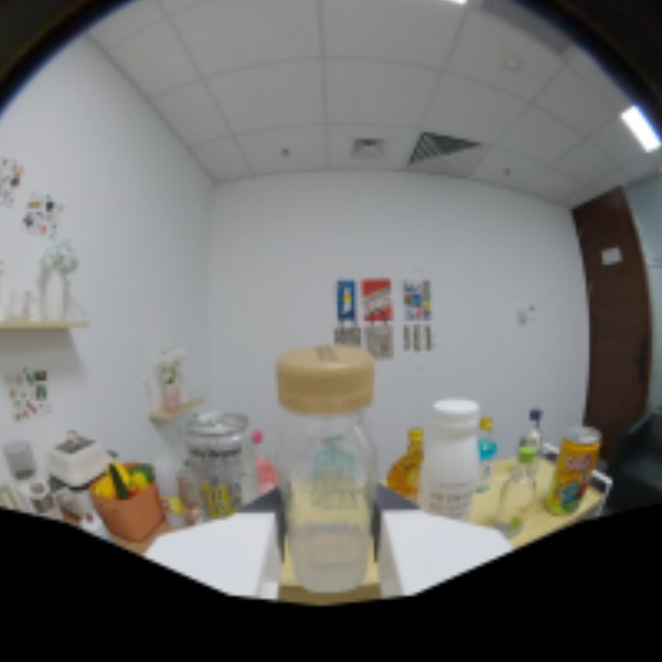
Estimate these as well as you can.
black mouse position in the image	not in the image
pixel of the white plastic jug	column 451, row 465
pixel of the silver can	column 216, row 465
